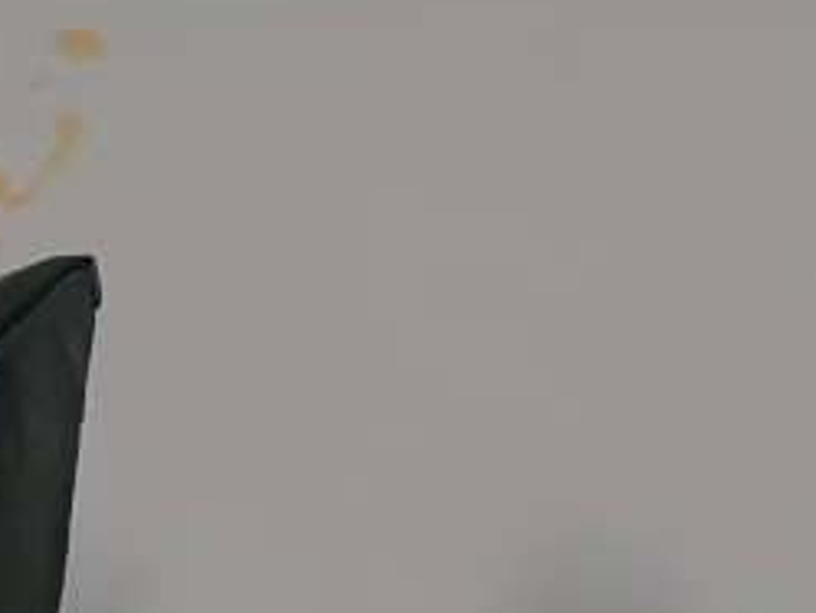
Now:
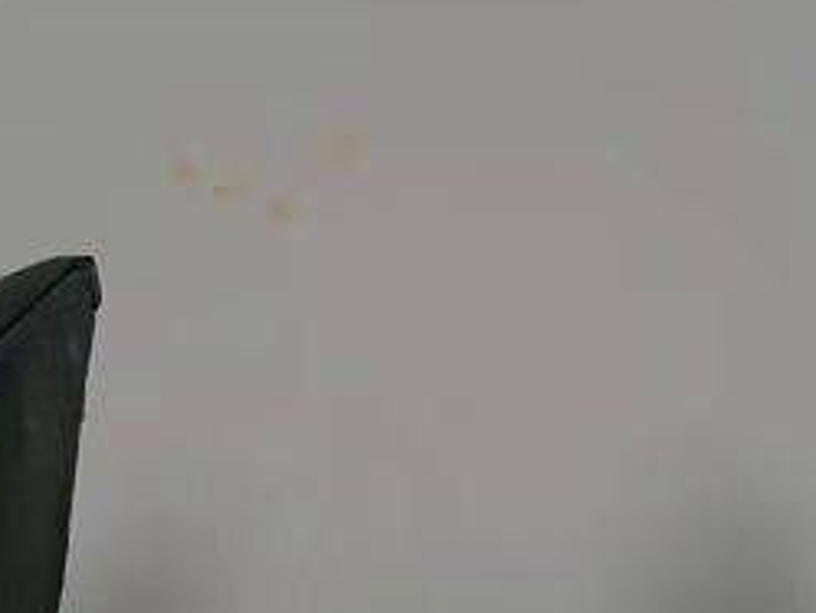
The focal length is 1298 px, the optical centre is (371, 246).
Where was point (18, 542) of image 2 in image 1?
on the gripper
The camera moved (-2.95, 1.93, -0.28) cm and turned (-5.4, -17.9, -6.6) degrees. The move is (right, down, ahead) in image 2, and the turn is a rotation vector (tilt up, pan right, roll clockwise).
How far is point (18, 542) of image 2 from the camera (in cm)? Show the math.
Match in image 1: it moves with the camera, so can't triangulate
Estimated depth ≈ 9.9 cm
